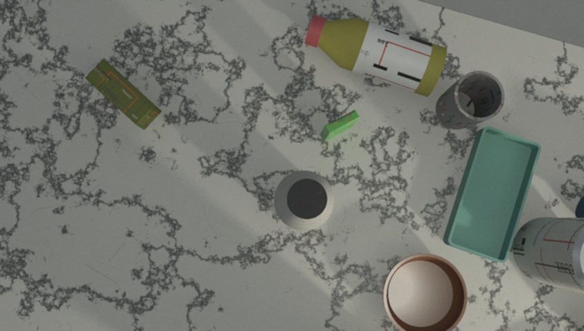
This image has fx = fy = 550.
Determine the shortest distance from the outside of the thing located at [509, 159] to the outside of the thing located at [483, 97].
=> 10 millimetres.
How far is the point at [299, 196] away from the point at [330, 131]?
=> 122 millimetres.
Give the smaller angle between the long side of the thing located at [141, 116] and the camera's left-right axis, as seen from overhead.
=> 42 deg.
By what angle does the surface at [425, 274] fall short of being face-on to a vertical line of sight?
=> 0 deg.
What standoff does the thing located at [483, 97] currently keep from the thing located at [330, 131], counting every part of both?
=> 87 millimetres.
